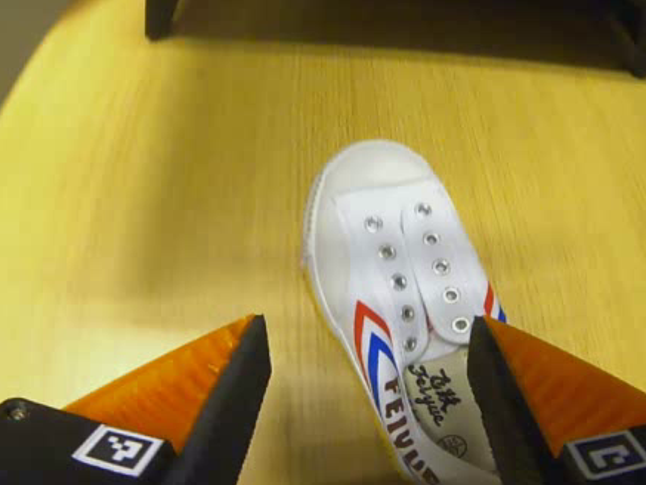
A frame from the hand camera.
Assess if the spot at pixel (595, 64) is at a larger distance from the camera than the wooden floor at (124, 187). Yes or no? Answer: yes
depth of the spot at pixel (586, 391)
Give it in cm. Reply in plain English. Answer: The spot at pixel (586, 391) appears at a camera distance of 10.1 centimetres.
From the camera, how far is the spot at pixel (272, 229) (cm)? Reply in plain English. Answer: The range from the camera to the spot at pixel (272, 229) is 28.6 centimetres.
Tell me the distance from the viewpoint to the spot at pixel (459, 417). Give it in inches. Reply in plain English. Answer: The spot at pixel (459, 417) sits 7.8 inches from the camera.
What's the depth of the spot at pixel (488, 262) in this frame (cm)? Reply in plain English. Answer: Relative to the camera, the spot at pixel (488, 262) sits at a depth of 27.8 centimetres.
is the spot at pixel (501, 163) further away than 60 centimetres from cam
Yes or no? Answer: no
